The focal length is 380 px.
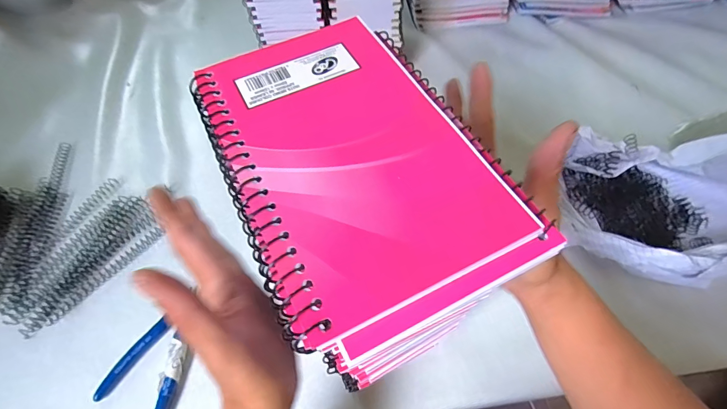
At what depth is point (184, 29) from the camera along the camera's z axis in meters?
0.652

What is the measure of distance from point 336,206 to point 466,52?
55.7 centimetres

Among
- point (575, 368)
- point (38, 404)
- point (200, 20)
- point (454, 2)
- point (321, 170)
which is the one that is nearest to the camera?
point (321, 170)

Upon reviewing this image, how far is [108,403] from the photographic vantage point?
1.118ft

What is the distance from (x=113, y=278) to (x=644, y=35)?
86.7 cm

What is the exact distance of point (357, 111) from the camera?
5.89 inches

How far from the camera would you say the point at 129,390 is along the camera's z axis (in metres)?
0.345

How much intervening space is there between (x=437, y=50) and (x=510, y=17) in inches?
5.94

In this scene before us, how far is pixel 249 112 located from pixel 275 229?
5.6cm

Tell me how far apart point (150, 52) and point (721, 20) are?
98.6 centimetres

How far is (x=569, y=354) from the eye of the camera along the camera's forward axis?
24.6cm

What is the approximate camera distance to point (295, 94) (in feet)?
0.510

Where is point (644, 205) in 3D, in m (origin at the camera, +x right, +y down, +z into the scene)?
(0.326, 0.001, 0.434)

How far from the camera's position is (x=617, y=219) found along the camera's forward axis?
0.427m

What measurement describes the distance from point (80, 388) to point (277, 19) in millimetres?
454

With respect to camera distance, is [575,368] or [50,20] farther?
[50,20]

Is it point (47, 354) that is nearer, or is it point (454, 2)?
point (47, 354)

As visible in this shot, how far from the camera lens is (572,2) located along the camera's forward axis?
2.074ft

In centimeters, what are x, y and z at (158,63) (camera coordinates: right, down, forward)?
(-32.5, -22.3, 59.9)

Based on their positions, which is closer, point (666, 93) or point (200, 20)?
point (666, 93)

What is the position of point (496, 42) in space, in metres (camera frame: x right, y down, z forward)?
(0.217, -0.263, 0.613)

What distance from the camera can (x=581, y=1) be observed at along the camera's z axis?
2.075ft

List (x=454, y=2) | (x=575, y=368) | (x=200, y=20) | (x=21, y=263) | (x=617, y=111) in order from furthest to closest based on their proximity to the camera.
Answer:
(x=200, y=20)
(x=454, y=2)
(x=617, y=111)
(x=21, y=263)
(x=575, y=368)
